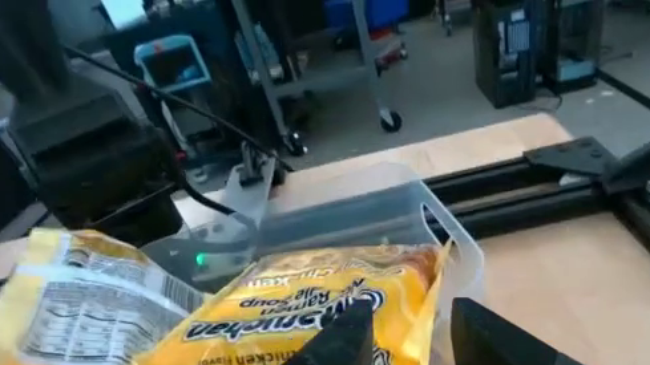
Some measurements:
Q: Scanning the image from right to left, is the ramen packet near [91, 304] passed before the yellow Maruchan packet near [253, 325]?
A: No
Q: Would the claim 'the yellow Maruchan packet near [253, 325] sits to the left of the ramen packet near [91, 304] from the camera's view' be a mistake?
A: Yes
